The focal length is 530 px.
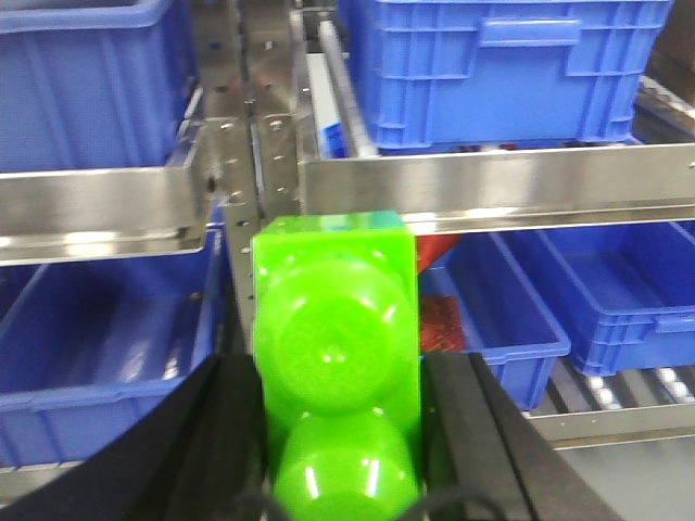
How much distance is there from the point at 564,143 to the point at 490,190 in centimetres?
13.9

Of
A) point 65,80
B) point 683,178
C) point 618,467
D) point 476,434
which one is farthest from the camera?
point 618,467

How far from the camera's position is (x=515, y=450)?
0.081m

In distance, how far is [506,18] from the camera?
21.57 inches

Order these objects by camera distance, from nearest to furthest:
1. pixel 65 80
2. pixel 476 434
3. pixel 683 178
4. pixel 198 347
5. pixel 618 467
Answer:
pixel 476 434, pixel 65 80, pixel 683 178, pixel 198 347, pixel 618 467

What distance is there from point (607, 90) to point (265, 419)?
627 millimetres

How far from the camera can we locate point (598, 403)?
100.3cm

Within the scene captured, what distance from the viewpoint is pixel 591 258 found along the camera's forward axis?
1286mm

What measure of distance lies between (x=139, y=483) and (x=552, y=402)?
3.514 feet

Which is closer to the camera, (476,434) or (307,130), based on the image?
(476,434)

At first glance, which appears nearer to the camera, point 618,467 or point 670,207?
point 670,207

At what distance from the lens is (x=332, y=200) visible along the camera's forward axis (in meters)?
0.578

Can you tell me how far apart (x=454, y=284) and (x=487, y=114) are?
0.702 metres

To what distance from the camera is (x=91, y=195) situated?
0.551m

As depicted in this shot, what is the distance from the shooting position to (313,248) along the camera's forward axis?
4.03 inches

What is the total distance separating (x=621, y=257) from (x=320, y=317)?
139.2 centimetres

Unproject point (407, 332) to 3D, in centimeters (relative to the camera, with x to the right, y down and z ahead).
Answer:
(1.4, 1.7, 9.8)

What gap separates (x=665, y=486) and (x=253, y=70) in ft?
3.516

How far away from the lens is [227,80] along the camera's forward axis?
1.955ft

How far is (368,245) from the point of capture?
10.3cm

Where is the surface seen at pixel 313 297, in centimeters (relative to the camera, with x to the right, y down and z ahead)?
(-0.3, 1.1, 9.5)

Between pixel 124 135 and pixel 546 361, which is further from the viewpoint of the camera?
pixel 546 361

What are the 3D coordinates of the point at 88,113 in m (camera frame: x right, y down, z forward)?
(-0.238, -0.122, 0.532)
